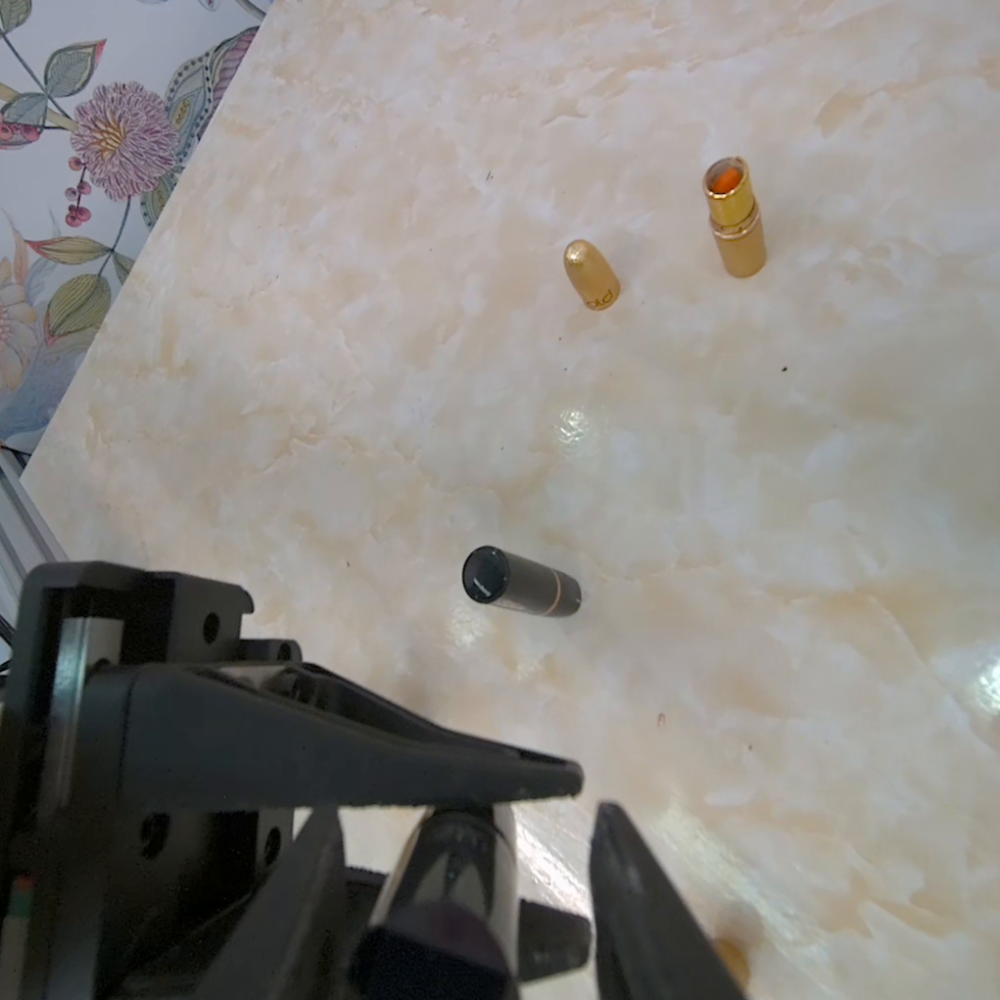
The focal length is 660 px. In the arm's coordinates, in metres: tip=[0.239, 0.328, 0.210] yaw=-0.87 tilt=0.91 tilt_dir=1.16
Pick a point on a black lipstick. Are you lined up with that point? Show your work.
Black lipstick: at (450, 880)
Going straight down, the gripper lands at: (515, 834)
Offset right in the picture ≈ -0.001 m
Offset up in the picture ≈ -0.003 m
Picture right, in the arm's axes = (cos(yaw), sin(yaw)) = (cos(-0.87), sin(-0.87)) = (0.645, -0.764)
Picture up, in the arm's axes = (-sin(yaw), cos(yaw)) = (0.764, 0.645)
Move = offset right · picture right + offset up · picture up = -0.001 · (0.645, -0.764) + (-0.003) · (0.764, 0.645) = (-0.003, -0.001) m
New position = tip + move = (0.239, 0.328) + (-0.003, -0.001) = (0.236, 0.327) m
Length of the move = √((-0.003)² + (-0.001)²) = 0.003 m
Lined up (within 0.02 m)? 0.003 < 0.02, so yes
